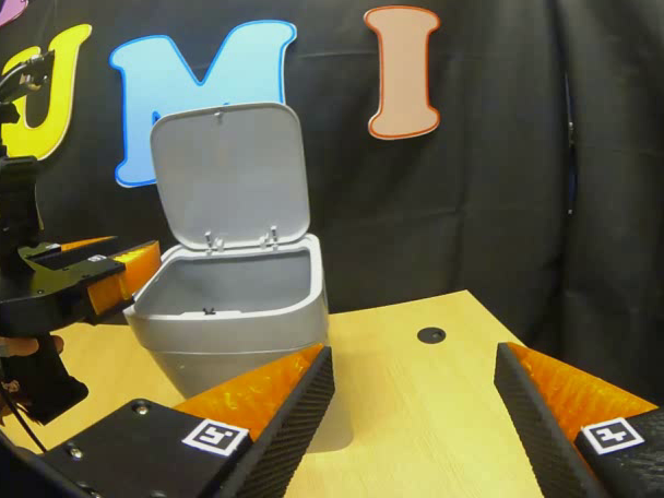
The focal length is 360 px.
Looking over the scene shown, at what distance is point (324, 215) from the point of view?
0.66 meters

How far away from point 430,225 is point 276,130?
0.44m

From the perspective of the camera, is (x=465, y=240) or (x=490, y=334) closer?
(x=490, y=334)

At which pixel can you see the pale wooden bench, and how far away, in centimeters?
(412, 465), 36.2 centimeters

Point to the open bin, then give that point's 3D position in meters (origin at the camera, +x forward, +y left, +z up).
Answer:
(226,323), at (0.284, 0.092, -0.073)

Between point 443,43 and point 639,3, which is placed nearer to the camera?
point 639,3

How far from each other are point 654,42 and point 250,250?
0.71 meters

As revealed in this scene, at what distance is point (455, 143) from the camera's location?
632mm

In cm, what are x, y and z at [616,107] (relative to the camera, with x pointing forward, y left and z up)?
(39.4, -47.0, 26.3)

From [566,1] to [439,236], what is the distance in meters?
0.64

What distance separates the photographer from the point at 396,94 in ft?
1.87

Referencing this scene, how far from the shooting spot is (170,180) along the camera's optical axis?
397 mm

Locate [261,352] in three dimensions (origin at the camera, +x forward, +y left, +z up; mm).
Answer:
(300, 67, -105)

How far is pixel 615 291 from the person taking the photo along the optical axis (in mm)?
503

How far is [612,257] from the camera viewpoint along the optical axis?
0.50 m

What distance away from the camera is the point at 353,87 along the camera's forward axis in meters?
0.55

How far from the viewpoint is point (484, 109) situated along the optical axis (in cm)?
59.5

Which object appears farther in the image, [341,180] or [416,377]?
[341,180]

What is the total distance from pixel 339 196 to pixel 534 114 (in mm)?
428
